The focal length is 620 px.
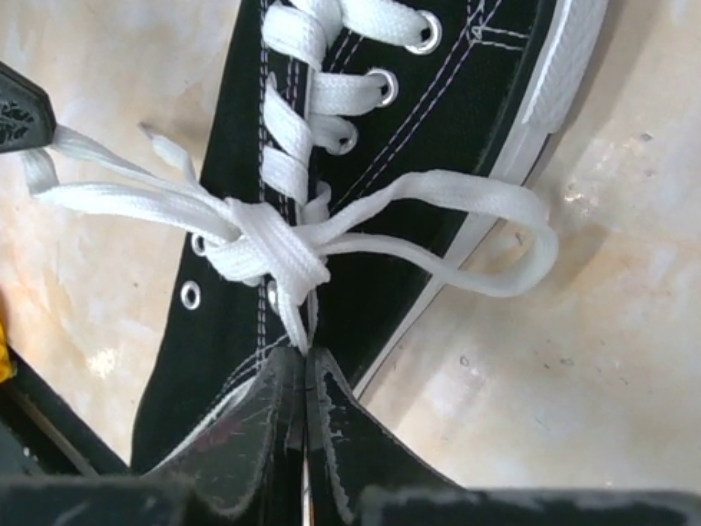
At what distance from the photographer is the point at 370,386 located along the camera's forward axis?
0.659ft

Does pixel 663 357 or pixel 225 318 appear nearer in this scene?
pixel 663 357

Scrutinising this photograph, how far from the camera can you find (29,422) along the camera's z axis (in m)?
0.308

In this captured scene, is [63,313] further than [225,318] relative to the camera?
Yes

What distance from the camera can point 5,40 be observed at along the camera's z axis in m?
0.264

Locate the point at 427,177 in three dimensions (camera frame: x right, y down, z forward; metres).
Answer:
(0.018, -0.020, 0.148)

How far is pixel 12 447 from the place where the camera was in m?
0.302

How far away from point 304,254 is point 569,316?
77 millimetres

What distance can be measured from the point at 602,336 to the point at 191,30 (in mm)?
166

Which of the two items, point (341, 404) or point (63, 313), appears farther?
point (63, 313)

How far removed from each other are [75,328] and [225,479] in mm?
224

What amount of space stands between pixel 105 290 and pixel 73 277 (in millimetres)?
21

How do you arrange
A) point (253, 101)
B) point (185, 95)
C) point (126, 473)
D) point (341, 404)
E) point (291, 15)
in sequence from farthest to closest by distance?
point (126, 473)
point (185, 95)
point (253, 101)
point (291, 15)
point (341, 404)

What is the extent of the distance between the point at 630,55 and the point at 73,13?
204 mm

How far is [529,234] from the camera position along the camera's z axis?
0.558ft

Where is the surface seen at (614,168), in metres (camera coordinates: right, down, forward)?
(0.066, -0.024, 0.159)

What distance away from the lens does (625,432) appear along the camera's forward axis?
0.166 m

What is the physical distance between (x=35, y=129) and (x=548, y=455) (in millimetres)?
165

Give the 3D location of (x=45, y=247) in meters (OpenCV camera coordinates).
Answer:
(-0.137, -0.007, 0.271)

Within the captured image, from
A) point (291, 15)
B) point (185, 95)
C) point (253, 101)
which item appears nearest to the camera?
point (291, 15)

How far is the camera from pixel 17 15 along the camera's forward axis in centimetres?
25.8

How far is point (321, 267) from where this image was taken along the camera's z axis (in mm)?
137

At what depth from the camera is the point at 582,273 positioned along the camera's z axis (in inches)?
6.51
